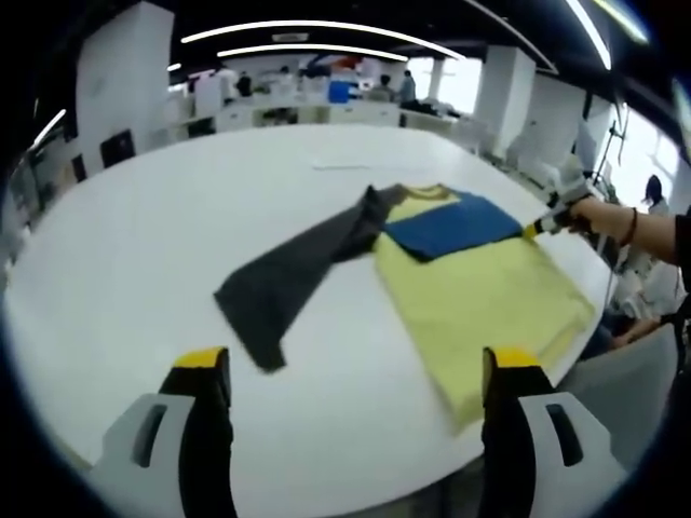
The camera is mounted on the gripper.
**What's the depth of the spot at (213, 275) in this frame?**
24.1cm

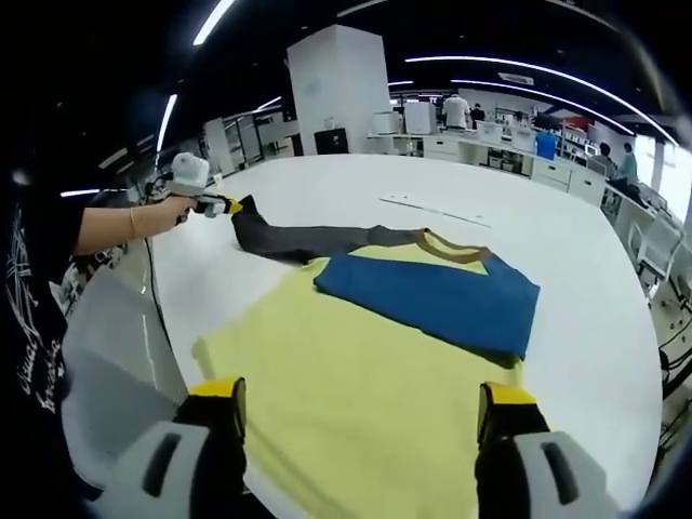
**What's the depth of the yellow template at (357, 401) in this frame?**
19.6cm

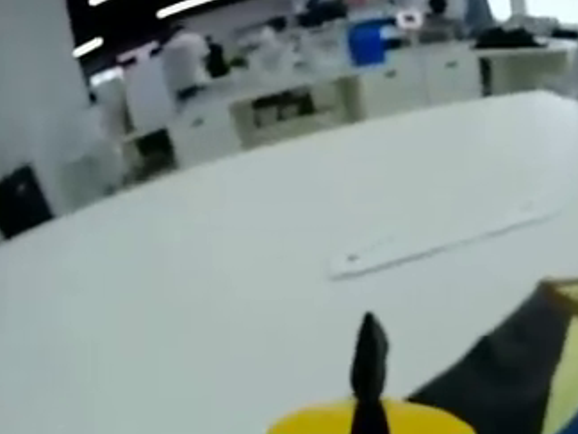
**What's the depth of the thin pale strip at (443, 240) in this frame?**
40.0cm

